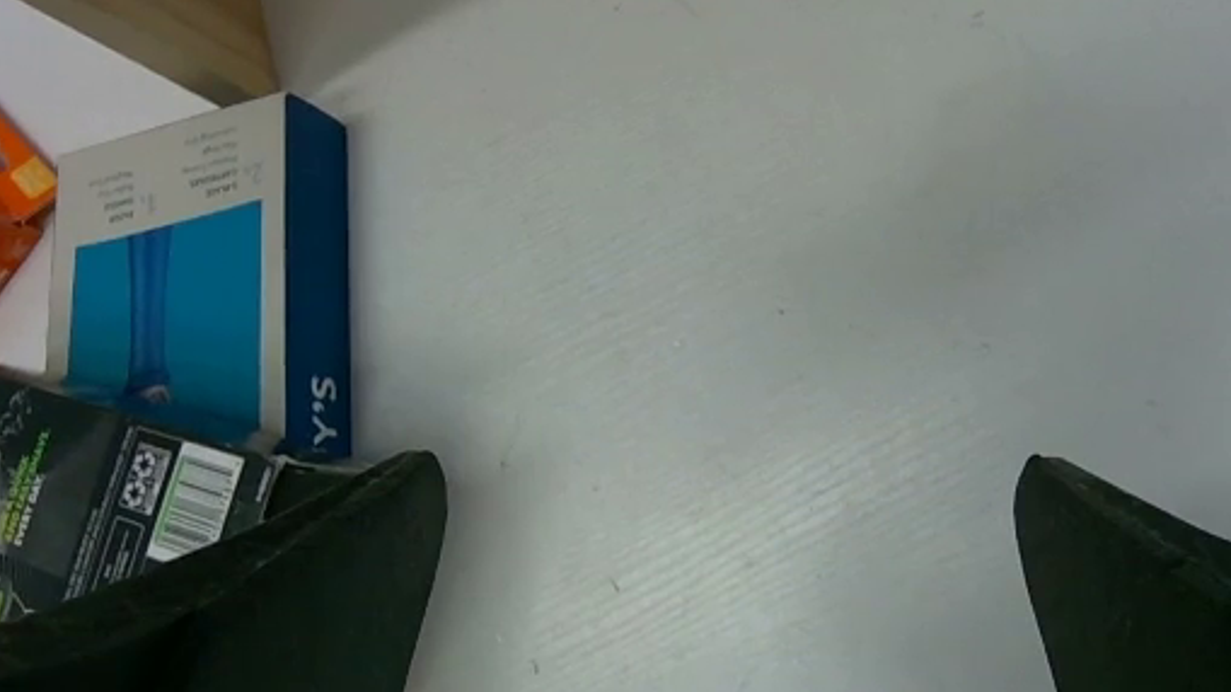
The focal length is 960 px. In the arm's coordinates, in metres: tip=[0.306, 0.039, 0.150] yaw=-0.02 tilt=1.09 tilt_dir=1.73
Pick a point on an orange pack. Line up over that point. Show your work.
Orange pack: at (6, 177)
Going straight down, the gripper lands at: (881, 495)
Offset right in the picture ≈ -0.379 m
Offset up in the picture ≈ 0.140 m
Picture right, in the arm's axes = (cos(yaw), sin(yaw)) = (cos(-0.02), sin(-0.02)) = (1.000, -0.020)
Picture up, in the arm's axes = (-sin(yaw), cos(yaw)) = (0.020, 1.000)
Move = offset right · picture right + offset up · picture up = -0.379 · (1.000, -0.020) + 0.140 · (0.020, 1.000) = (-0.376, 0.148) m
New position = tip + move = (0.306, 0.039) + (-0.376, 0.148) = (-0.070, 0.187) m
Distance to move = √((-0.376)² + 0.148²) = 0.404 m
Already lined up (within 0.02 m)? 0.404 ≥ 0.02, so no
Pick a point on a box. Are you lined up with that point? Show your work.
Box: at (199, 250)
Going straight down, the gripper lands at: (881, 495)
Offset right in the picture ≈ -0.242 m
Offset up in the picture ≈ 0.089 m
Picture right, in the arm's axes = (cos(yaw), sin(yaw)) = (cos(-0.02), sin(-0.02)) = (1.000, -0.020)
Picture up, in the arm's axes = (-sin(yaw), cos(yaw)) = (0.020, 1.000)
Move = offset right · picture right + offset up · picture up = -0.242 · (1.000, -0.020) + 0.089 · (0.020, 1.000) = (-0.240, 0.094) m
New position = tip + move = (0.306, 0.039) + (-0.240, 0.094) = (0.066, 0.133) m
Distance to move = √((-0.240)² + 0.094²) = 0.258 m
Lined up (within 0.02 m)? 0.258 ≥ 0.02, so no
